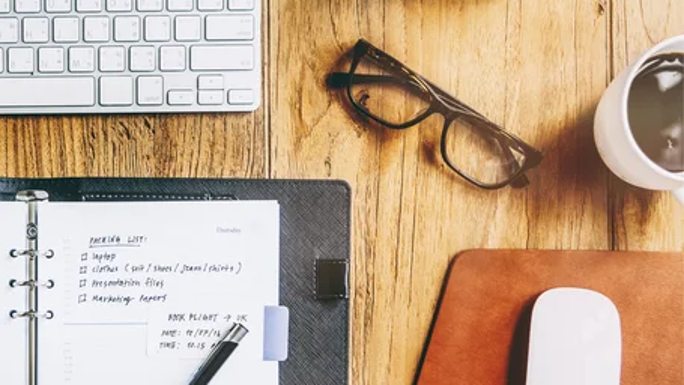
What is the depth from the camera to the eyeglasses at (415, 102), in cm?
72.2
